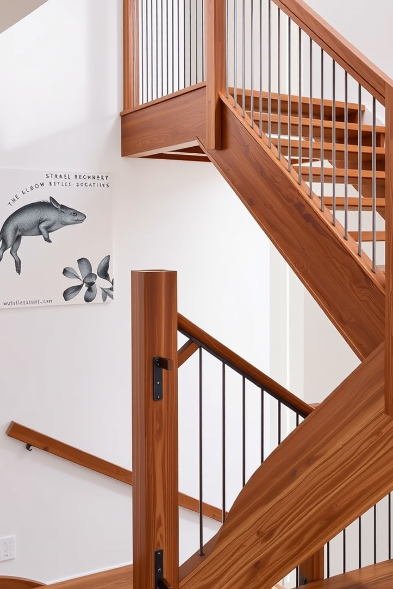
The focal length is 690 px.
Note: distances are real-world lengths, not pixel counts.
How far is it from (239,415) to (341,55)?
128 inches

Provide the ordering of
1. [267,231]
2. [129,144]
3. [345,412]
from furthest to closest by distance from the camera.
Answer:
[129,144] > [267,231] > [345,412]

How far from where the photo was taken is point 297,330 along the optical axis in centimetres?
592

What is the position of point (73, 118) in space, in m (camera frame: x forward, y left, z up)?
(4.21, 0.76, 1.09)

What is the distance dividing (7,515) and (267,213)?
2.57 meters

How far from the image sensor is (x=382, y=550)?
409 cm

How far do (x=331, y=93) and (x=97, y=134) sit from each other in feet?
4.95

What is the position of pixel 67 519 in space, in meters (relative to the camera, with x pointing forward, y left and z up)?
(4.35, 0.80, -1.40)

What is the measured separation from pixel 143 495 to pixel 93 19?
3.06 metres

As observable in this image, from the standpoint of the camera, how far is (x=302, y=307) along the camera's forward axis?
5.86 m

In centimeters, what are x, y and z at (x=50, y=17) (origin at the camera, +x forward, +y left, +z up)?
(408, 88, 167)

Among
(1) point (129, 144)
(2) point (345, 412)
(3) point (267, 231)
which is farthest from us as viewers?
(1) point (129, 144)

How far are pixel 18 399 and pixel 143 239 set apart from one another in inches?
50.1

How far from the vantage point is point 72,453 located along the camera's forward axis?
169 inches

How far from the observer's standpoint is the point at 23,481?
420 cm

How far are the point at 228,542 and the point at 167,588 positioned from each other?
271 mm

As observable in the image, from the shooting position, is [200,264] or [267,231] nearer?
[267,231]

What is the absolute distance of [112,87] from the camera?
4326mm

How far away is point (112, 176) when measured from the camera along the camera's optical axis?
4366 millimetres

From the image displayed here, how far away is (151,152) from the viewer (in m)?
3.98

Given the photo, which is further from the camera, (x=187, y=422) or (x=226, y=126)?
(x=187, y=422)

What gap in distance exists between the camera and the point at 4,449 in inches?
163

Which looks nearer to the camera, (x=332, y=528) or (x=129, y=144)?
(x=332, y=528)
